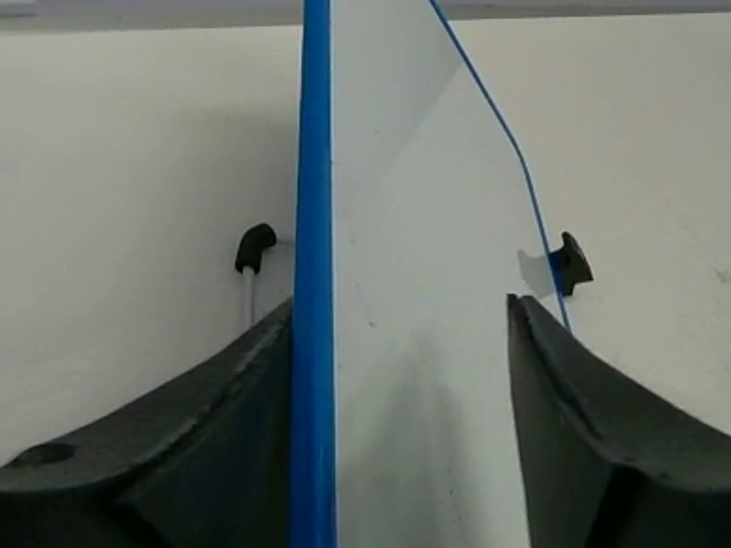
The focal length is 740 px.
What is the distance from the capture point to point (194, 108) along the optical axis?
0.384 meters

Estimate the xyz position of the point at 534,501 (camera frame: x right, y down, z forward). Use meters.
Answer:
(0.027, 0.037, 0.119)

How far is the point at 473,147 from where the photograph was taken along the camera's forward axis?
12.01 inches

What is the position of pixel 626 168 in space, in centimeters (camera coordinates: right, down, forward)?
(17.8, -7.2, 48.8)

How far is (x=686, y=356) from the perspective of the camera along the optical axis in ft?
1.283

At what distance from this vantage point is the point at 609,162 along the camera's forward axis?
19.06 inches

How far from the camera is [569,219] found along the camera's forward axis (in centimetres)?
43.2

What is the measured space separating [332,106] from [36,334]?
0.171m

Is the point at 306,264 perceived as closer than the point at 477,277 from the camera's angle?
Yes

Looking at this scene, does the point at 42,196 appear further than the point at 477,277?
Yes

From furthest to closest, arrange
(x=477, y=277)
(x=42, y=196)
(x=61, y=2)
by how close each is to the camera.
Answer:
(x=61, y=2) > (x=42, y=196) > (x=477, y=277)

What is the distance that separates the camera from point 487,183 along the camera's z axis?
30.3 centimetres

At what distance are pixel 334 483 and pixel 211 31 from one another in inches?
14.51

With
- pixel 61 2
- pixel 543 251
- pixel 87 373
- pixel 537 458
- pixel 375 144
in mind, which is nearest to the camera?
pixel 537 458

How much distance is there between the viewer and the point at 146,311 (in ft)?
0.992

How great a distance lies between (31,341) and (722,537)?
0.901ft

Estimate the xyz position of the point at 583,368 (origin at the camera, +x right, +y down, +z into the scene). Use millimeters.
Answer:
(30, 13, 102)

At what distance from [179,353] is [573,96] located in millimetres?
358

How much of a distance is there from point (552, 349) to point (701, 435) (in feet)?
0.109

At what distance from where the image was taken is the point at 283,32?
451mm

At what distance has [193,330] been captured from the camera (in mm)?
304

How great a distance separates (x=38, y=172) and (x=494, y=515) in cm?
25.2
